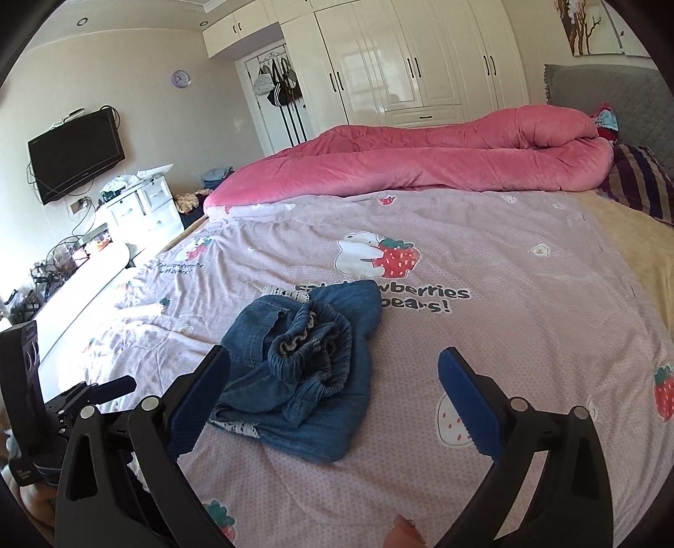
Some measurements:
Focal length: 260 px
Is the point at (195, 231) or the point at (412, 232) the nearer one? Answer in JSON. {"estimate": "point at (412, 232)"}
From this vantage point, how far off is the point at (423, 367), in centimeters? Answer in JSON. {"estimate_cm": 24.4}
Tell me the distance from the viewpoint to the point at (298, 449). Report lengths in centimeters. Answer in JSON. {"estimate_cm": 18.9}
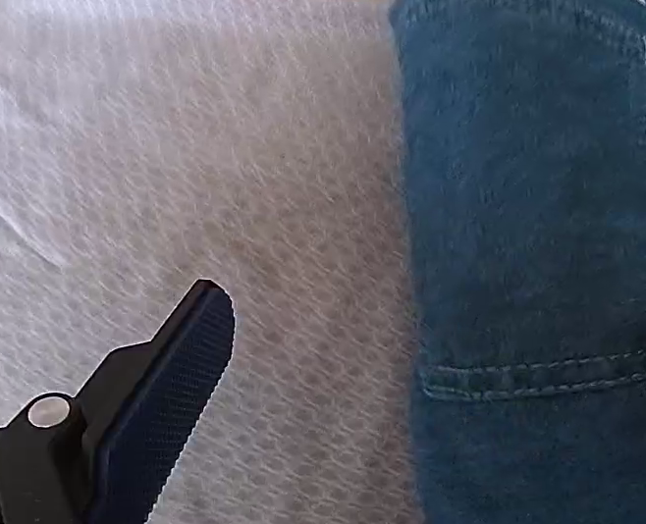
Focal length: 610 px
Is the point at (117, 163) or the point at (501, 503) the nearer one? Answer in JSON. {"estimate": "point at (501, 503)"}
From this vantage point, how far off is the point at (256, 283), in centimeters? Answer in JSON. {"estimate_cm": 15.5}
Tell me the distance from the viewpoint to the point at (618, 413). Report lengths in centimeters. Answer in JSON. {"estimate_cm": 10.7}
